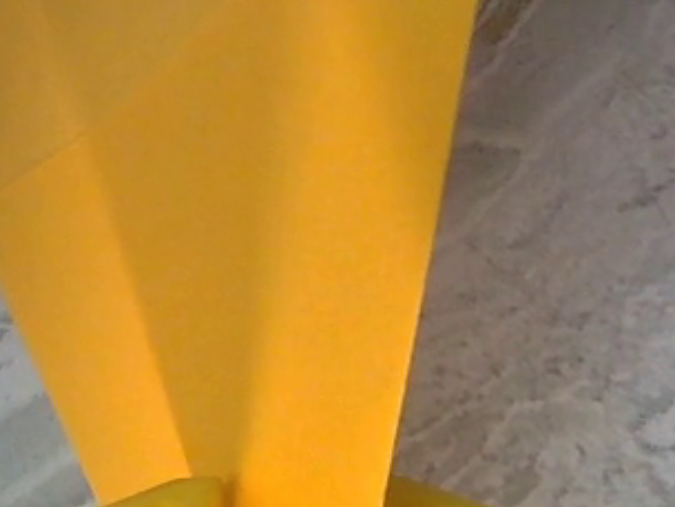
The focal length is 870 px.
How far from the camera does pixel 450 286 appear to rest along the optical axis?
104mm

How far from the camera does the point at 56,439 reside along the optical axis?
11.2cm

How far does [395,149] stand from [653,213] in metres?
0.030

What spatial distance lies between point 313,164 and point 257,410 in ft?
0.100

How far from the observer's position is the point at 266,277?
0.352ft

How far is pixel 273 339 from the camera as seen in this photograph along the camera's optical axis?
0.350 ft

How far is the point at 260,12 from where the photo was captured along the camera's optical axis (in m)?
0.105

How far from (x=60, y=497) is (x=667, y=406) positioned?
0.075 metres

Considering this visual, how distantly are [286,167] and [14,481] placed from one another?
0.055 metres

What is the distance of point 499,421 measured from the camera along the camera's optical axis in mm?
105

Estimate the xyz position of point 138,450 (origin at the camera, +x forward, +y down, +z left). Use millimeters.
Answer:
(111, 25, 26)

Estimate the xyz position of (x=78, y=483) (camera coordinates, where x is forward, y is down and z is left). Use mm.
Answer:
(112, 30, 34)

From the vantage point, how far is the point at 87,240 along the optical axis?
11.1cm

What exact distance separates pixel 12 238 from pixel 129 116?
0.023 meters

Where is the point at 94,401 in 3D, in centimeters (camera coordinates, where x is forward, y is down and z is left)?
(11.1, 1.9, 3.2)

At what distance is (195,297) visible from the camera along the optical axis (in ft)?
0.358

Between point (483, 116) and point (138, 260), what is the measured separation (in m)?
0.046

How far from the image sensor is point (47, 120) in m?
0.110
